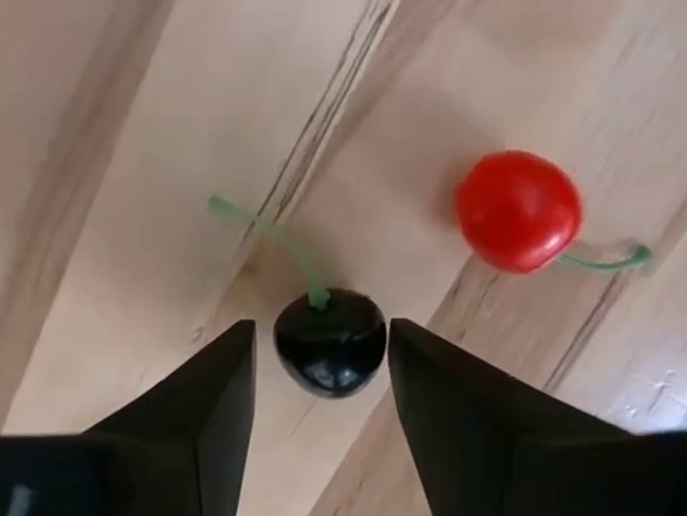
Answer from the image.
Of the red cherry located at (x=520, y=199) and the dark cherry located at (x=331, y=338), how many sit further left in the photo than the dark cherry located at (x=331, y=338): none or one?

none

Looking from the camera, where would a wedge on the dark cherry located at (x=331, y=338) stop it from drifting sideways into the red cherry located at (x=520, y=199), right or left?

right

